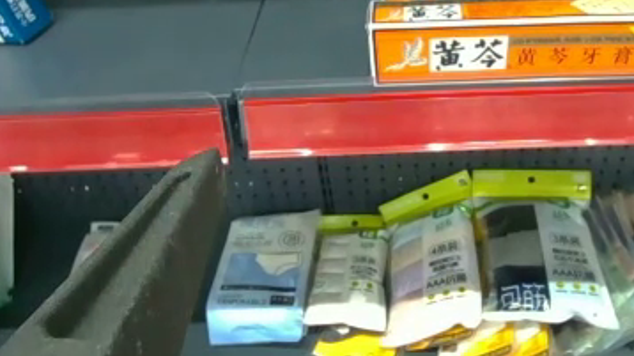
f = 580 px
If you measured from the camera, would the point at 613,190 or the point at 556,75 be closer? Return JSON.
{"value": "point at 556,75"}
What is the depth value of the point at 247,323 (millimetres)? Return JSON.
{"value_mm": 728}
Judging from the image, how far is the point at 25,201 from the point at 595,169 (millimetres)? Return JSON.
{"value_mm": 842}
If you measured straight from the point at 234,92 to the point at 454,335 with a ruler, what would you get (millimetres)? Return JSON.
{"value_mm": 423}
